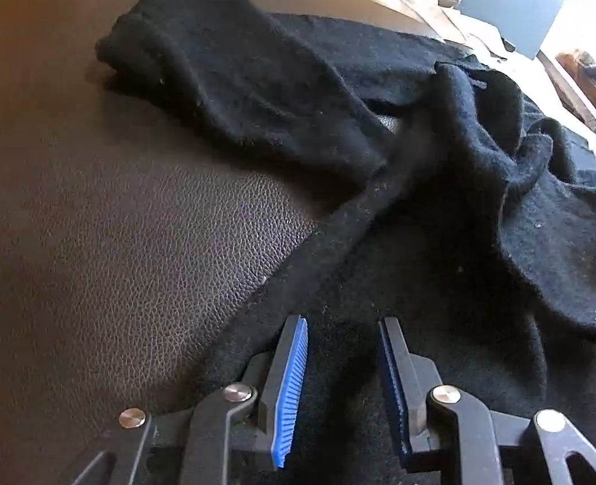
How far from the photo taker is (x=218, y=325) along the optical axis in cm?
12.7

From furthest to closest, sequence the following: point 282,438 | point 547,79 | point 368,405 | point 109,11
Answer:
point 547,79 → point 109,11 → point 368,405 → point 282,438

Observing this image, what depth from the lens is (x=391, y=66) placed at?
23.8 cm

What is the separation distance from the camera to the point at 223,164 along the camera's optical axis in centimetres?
16.5

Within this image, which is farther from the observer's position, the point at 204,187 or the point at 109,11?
the point at 109,11

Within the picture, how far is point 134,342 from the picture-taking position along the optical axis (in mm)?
114

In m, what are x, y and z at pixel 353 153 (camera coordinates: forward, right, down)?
(0.180, 0.029, -0.047)

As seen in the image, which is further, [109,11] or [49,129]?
[109,11]

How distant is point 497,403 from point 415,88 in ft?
0.703

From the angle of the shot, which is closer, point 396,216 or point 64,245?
point 64,245

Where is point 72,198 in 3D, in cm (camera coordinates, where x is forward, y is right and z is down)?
(13.4, -10.3, -1.9)

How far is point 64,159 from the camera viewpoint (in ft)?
0.466

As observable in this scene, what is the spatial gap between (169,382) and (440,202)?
152 millimetres

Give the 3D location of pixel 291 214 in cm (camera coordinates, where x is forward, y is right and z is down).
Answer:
(16.0, -0.3, -1.3)

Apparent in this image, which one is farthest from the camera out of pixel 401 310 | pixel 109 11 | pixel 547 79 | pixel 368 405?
pixel 547 79

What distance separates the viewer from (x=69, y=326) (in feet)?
0.356

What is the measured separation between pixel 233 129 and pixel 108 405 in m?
0.136

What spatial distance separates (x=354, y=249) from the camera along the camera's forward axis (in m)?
0.155

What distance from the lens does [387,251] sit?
6.27 inches

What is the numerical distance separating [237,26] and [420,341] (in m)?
0.211

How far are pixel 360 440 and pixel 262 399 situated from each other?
5.4 centimetres

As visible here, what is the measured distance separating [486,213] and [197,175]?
0.144 metres

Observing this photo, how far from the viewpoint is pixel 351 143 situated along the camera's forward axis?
0.604 feet
